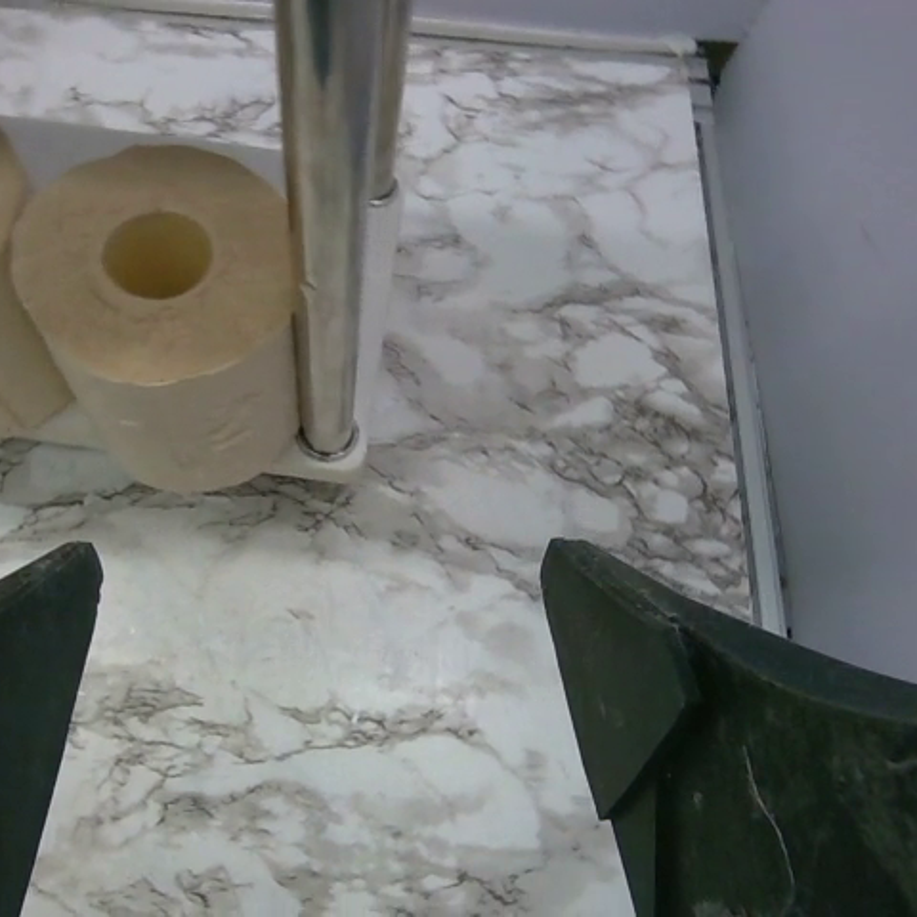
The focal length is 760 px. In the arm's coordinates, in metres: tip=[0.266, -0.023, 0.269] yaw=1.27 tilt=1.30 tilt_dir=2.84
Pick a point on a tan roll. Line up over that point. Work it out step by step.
Tan roll: at (149, 258)
Going straight down, the gripper lands at: (332, 703)
Gap right in the image ~ -0.073 m
Gap up in the image ~ 0.153 m
Image right, in the arm's axes = (cos(yaw), sin(yaw)) = (cos(1.27), sin(1.27)) = (0.296, 0.955)
Image up, in the arm's axes = (-sin(yaw), cos(yaw)) = (-0.955, 0.296)
Move = gap right * image right + gap up * image up = -0.073 * (0.296, 0.955) + 0.153 * (-0.955, 0.296) = (-0.168, -0.024) m
New position = tip + move = (0.266, -0.023) + (-0.168, -0.024) = (0.098, -0.047) m
Distance to move = sqrt((-0.168)**2 + (-0.024)**2) = 0.170 m
Lined up before the move (within 0.02 m)? 0.170 >= 0.02, so no
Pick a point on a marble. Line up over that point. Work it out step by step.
Marble: at (323, 726)
Going straight down, the gripper lands at: (332, 703)
Gap right in the image ~ -0.005 m
Gap up in the image ~ -0.011 m
Image right, in the arm's axes = (cos(yaw), sin(yaw)) = (cos(1.27), sin(1.27)) = (0.296, 0.955)
Image up, in the arm's axes = (-sin(yaw), cos(yaw)) = (-0.955, 0.296)
Move = gap right * image right + gap up * image up = -0.005 * (0.296, 0.955) + (-0.011) * (-0.955, 0.296) = (0.009, -0.008) m
New position = tip + move = (0.266, -0.023) + (0.009, -0.008) = (0.275, -0.031) m
Distance to move = sqrt(0.009**2 + (-0.008)**2) = 0.012 m
Lined up before the move (within 0.02 m)? 0.012 < 0.02, so yes
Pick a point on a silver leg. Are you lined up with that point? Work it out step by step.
Silver leg: at (333, 42)
Going straight down, the gripper lands at: (332, 703)
Gap right in the image ~ 0.002 m
Gap up in the image ~ 0.105 m
Image right, in the arm's axes = (cos(yaw), sin(yaw)) = (cos(1.27), sin(1.27)) = (0.296, 0.955)
Image up, in the arm's axes = (-sin(yaw), cos(yaw)) = (-0.955, 0.296)
Move = gap right * image right + gap up * image up = 0.002 * (0.296, 0.955) + 0.105 * (-0.955, 0.296) = (-0.100, 0.033) m
New position = tip + move = (0.266, -0.023) + (-0.100, 0.033) = (0.166, 0.010) m
Distance to move = sqrt((-0.100)**2 + 0.033**2) = 0.105 m
Lined up (within 0.02 m)? 0.105 >= 0.02, so no
